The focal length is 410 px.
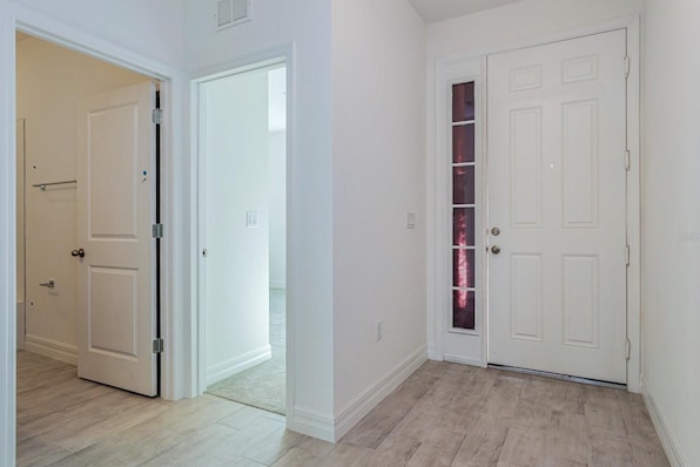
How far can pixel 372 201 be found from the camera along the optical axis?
2577 millimetres

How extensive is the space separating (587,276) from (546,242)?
35 centimetres

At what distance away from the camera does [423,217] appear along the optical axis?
341 cm

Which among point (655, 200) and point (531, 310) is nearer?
point (655, 200)

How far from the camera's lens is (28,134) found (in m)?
3.61

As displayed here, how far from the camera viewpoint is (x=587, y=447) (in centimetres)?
204

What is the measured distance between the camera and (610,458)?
1.95m

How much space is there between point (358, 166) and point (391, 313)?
1.07m

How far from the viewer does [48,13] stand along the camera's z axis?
2.01m

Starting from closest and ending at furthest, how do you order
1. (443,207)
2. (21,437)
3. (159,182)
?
(21,437) → (159,182) → (443,207)

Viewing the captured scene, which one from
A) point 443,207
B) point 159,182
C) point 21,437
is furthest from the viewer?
point 443,207

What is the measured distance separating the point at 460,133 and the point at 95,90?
285cm

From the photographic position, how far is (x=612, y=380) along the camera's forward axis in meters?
2.82

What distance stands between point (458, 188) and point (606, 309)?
4.44 feet

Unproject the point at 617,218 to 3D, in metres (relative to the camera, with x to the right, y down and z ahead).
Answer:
(1.80, -0.10, 2.80)

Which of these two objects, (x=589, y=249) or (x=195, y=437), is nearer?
(x=195, y=437)

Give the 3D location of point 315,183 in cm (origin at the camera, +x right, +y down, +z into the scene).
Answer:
(-18, -26, 219)

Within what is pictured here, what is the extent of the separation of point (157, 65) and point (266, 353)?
227cm

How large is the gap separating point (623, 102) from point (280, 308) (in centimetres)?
458

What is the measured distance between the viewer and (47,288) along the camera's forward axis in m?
3.49

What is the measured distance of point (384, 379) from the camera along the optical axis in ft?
8.83

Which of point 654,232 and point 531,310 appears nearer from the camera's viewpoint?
point 654,232

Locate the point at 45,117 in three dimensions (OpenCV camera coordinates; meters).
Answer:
(-2.58, -0.98, 3.49)
